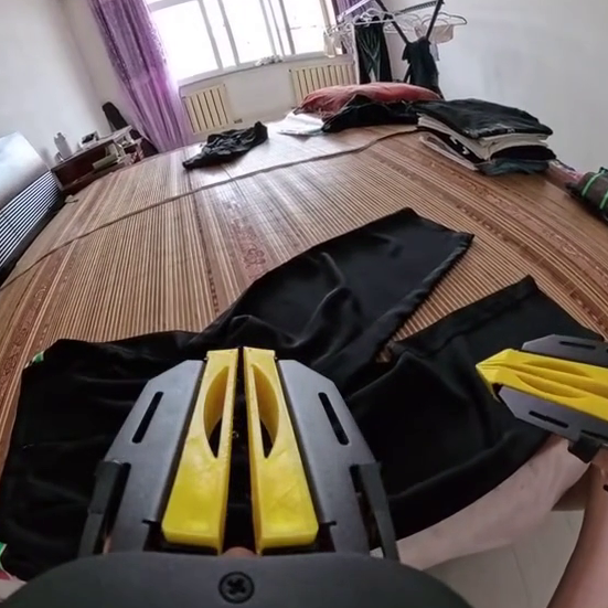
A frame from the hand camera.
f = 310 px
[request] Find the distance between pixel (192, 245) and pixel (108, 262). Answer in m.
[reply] 0.252
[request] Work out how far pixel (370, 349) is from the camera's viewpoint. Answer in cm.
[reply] 42.8
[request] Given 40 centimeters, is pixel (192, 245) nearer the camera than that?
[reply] No
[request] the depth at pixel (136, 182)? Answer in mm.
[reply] 1269
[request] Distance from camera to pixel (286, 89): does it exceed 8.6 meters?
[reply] No
